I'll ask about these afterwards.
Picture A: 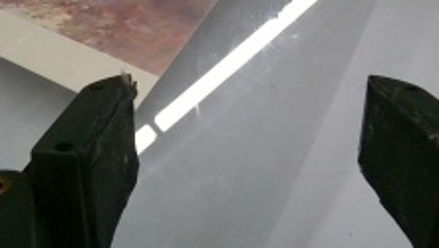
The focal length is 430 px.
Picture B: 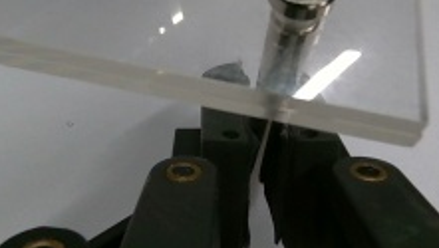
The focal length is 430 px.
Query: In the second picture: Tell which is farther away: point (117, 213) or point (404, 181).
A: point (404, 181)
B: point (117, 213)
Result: B
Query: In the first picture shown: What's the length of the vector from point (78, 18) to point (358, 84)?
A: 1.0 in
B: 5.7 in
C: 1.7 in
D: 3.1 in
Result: B
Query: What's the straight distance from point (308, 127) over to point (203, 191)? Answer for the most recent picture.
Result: 1.2 in
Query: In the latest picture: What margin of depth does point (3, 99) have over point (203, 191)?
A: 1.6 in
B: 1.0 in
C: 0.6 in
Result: A
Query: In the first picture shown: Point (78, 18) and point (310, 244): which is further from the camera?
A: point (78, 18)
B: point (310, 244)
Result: A
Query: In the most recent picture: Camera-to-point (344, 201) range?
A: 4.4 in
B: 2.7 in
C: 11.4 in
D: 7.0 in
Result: B
